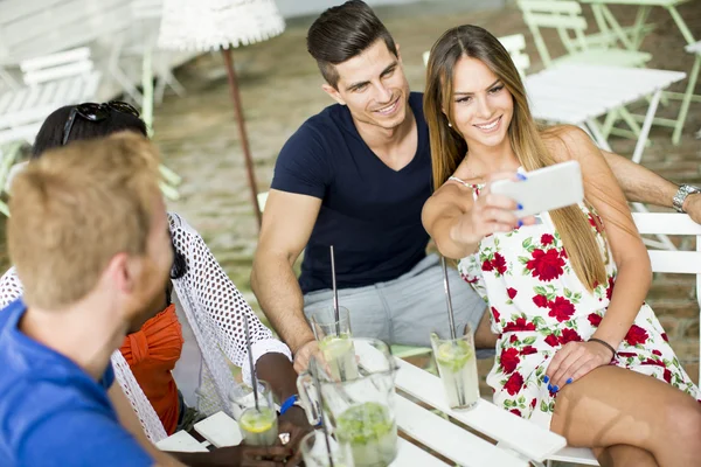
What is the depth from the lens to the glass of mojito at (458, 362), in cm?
177.4
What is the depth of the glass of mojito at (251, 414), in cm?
168.7
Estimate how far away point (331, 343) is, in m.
1.904
